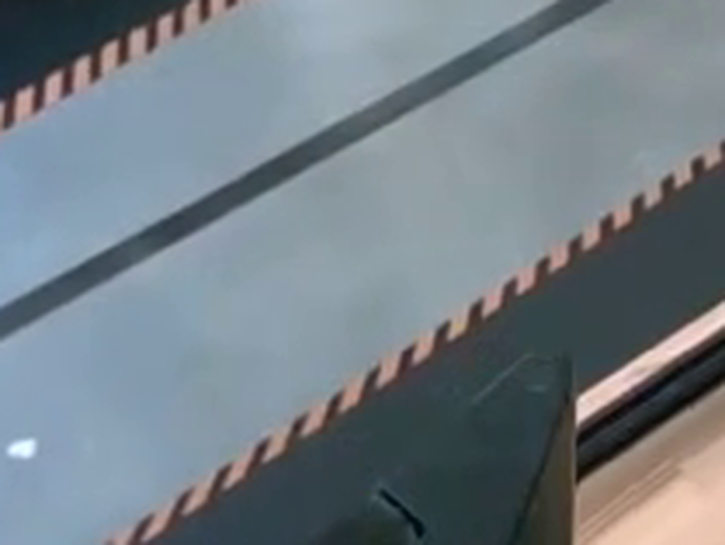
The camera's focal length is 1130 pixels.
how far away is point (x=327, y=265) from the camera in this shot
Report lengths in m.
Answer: 1.96 m
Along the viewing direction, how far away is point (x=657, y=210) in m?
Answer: 1.78 m
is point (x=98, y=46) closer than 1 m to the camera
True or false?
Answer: false
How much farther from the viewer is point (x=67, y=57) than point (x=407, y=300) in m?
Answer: 0.71 m
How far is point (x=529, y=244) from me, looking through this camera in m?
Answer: 1.86 m
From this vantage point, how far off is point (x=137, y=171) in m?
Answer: 2.27 m
